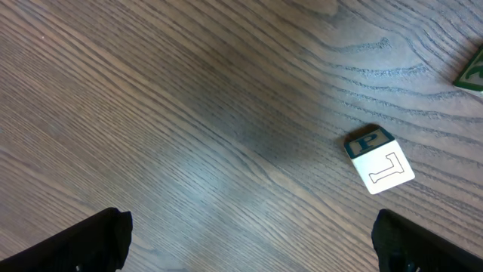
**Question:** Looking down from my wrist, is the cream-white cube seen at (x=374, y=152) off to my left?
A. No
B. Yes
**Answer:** A

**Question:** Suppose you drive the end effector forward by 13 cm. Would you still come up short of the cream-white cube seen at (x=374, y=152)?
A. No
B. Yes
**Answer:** A

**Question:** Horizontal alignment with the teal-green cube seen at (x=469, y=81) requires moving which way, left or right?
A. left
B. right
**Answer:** B

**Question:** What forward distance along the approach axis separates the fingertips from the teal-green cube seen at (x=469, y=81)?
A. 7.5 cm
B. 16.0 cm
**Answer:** A

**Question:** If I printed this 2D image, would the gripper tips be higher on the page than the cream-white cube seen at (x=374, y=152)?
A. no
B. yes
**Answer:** A

